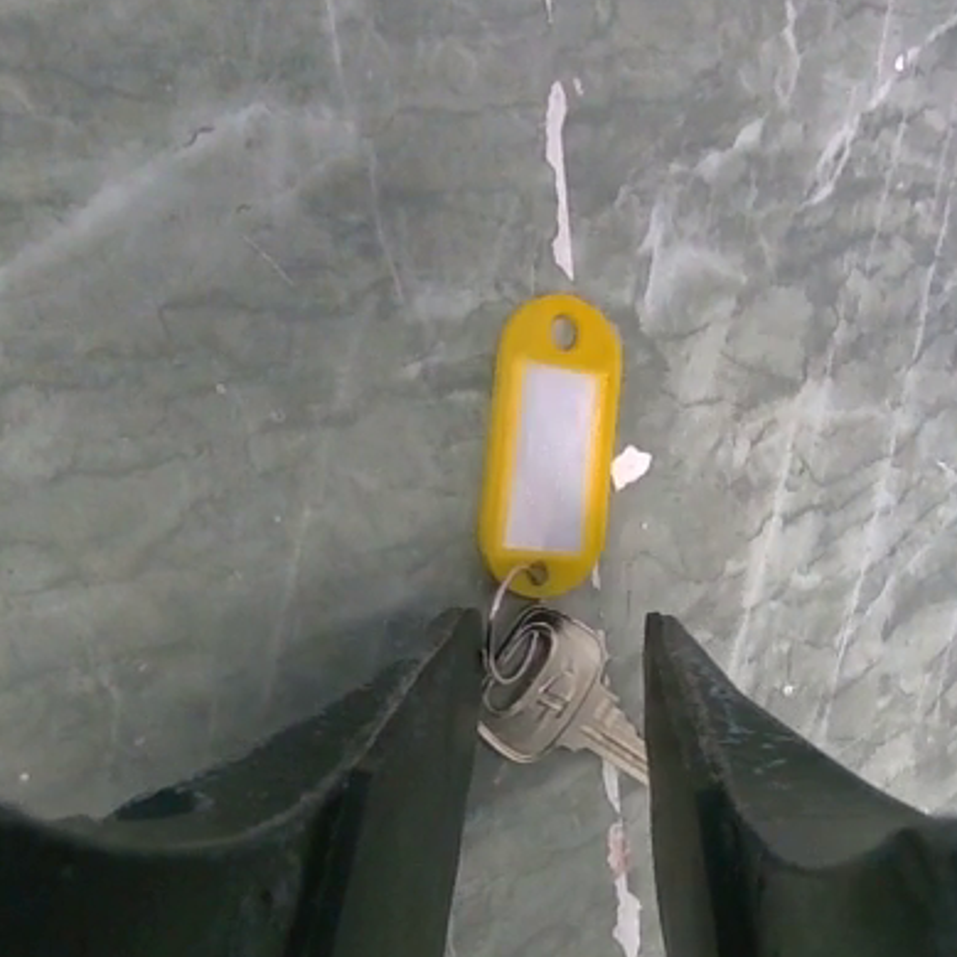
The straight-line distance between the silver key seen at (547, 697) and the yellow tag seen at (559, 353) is 6 cm.
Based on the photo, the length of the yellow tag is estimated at 5 cm.
